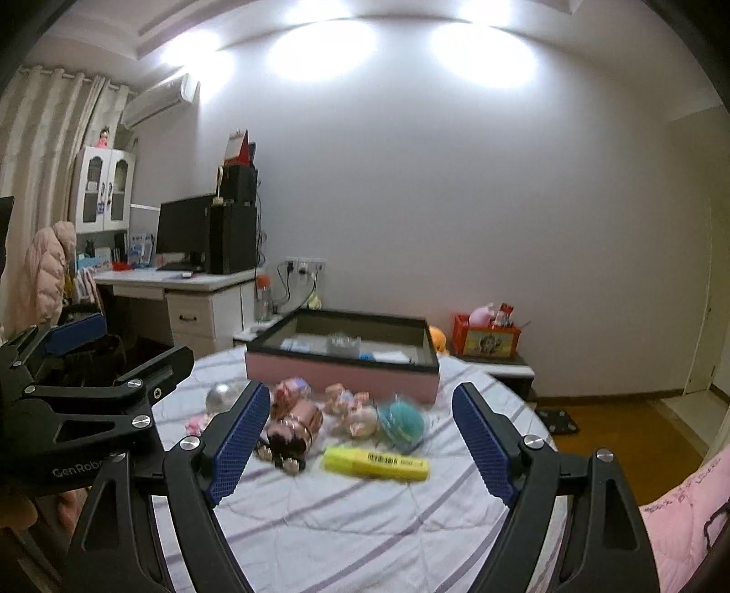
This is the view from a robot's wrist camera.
The range from the camera to the yellow highlighter at 376,462 is 0.8 ft.
The red basket at 486,340 sits 4.2 ft from the camera.
The range from the camera to the spot at pixel 409,496 is 0.7 ft.
The spot at pixel 487,368 appears at a camera distance of 3.9 ft.
From the lens, the spot at pixel 534,368 is about 4.9 ft away.
The camera sees the spot at pixel 346,228 at a depth of 4.9 ft.
The depth of the spot at pixel 514,261 is 4.5 ft.
Seen from the camera, the spot at pixel 373,207 lies at a depth of 4.7 ft.
